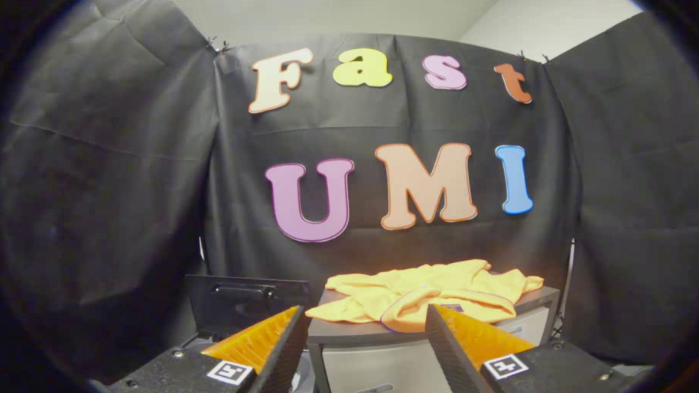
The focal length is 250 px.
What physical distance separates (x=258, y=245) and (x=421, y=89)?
2.929 ft

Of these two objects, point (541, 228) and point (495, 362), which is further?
point (541, 228)

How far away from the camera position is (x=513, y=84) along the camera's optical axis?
87.3 cm

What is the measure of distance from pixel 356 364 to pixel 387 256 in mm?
546

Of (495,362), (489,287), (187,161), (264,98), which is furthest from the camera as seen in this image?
(264,98)

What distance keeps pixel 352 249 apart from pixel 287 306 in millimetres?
324

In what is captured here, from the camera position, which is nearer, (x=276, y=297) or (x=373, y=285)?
(x=373, y=285)

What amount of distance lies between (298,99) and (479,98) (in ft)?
2.35

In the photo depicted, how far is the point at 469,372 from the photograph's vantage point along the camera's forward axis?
6.1 cm

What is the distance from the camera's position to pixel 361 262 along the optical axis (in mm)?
789

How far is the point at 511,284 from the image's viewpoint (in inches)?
11.77

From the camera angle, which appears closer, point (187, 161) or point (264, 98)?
point (187, 161)

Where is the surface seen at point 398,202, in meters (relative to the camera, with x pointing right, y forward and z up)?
(0.154, 0.785, -0.020)

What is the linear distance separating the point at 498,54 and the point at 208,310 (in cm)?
167.2

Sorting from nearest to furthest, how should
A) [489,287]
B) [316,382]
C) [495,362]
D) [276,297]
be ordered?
[495,362] → [316,382] → [489,287] → [276,297]

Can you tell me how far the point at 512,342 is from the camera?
0.08 meters

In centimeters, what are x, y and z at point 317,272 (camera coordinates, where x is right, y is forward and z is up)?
(-11.0, 80.0, -29.0)

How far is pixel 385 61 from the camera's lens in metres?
0.89

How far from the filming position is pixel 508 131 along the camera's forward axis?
0.83 meters

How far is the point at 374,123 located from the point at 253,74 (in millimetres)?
587

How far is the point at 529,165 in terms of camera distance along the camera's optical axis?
0.81 m

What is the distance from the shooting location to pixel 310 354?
9.93 inches

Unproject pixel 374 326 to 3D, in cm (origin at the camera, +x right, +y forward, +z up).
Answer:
(2.8, 27.0, -18.5)
